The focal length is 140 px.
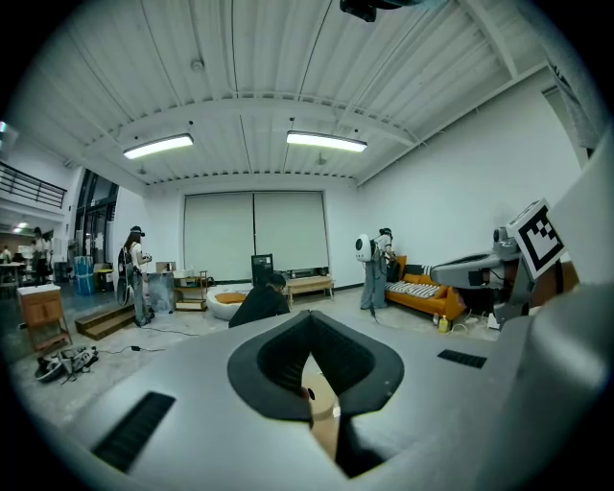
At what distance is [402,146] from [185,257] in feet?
17.206

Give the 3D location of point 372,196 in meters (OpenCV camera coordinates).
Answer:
(1.656, -1.201, 3.461)

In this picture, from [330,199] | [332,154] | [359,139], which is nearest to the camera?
[359,139]

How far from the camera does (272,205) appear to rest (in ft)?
11.526

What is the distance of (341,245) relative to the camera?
3.703 metres

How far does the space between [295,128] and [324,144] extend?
1.893 ft

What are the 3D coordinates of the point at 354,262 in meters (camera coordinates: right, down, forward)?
(1.237, 0.529, 3.767)

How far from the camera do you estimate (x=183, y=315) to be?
208.7cm

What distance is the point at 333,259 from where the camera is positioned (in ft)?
11.940

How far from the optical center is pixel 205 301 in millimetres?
2560

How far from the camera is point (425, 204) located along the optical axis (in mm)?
2114

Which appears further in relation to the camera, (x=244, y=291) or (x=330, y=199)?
(x=330, y=199)

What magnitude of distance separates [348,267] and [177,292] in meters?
4.148

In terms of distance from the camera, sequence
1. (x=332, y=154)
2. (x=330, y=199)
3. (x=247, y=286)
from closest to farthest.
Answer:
1. (x=332, y=154)
2. (x=247, y=286)
3. (x=330, y=199)

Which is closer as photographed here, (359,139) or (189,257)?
(359,139)

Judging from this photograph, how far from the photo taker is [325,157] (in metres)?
2.774

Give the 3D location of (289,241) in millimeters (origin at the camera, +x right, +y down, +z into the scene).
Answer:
(-472, -36, 3558)

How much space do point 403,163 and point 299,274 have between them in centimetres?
344.8

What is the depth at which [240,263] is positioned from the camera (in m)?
3.254

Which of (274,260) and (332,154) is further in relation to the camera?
(274,260)

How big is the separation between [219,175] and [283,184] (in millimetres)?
1568

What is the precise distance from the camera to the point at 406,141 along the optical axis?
6.094 feet

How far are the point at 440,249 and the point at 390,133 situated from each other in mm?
2019
